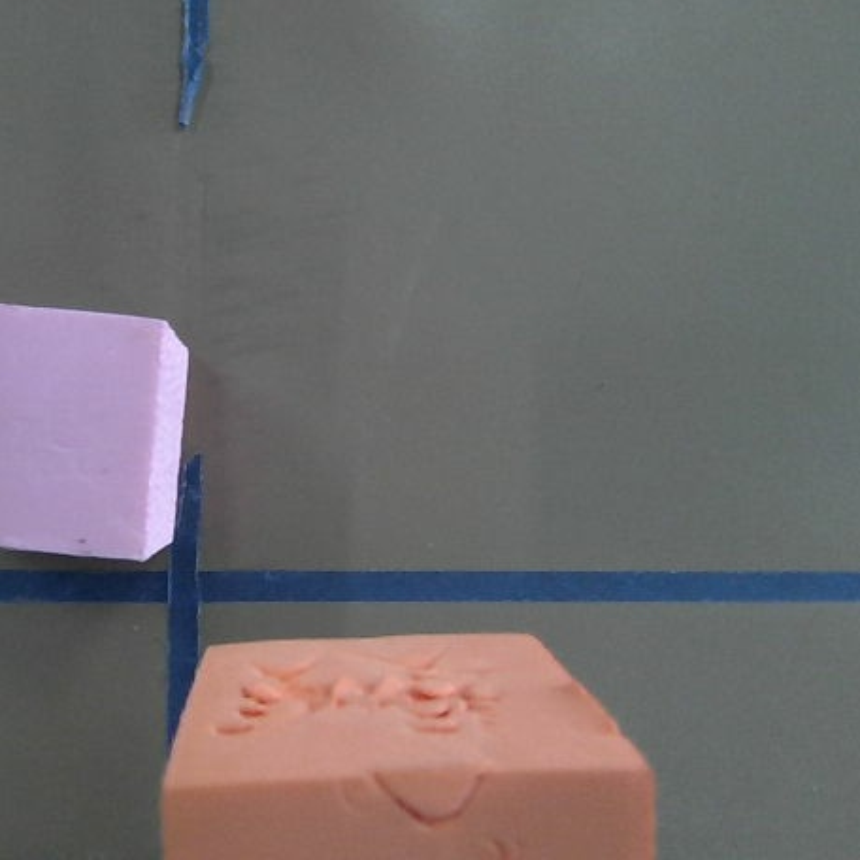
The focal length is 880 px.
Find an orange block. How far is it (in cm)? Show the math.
Location: (404, 747)
Edge pixels: (174, 746), (634, 746)
Size in the image = 634 - 174 = 460 px
Actual size ≈ 7.0 cm
Depth = focal length · actual size / size in the image = 880 · 7.0 / 460 = 13.4 cm
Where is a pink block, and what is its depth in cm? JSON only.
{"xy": [38, 429], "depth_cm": 21.8}
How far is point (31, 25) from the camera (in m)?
0.28
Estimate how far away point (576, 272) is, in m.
0.29
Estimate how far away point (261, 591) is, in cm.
27.7
